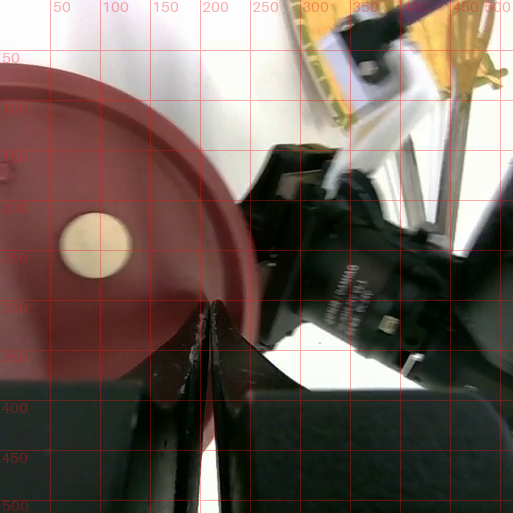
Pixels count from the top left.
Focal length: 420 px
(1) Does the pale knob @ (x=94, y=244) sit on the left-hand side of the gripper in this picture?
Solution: Yes
